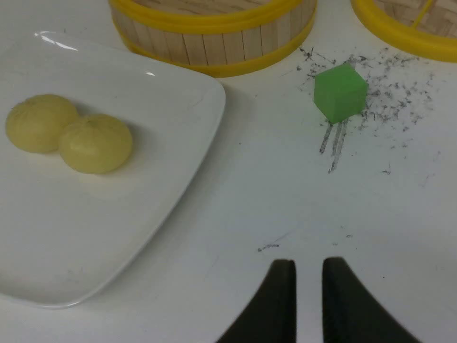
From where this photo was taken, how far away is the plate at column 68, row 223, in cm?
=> 33.1 centimetres
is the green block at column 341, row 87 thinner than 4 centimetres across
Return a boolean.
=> false
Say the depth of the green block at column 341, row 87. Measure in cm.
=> 37.7 centimetres
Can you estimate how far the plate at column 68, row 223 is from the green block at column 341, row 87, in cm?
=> 24.6 centimetres
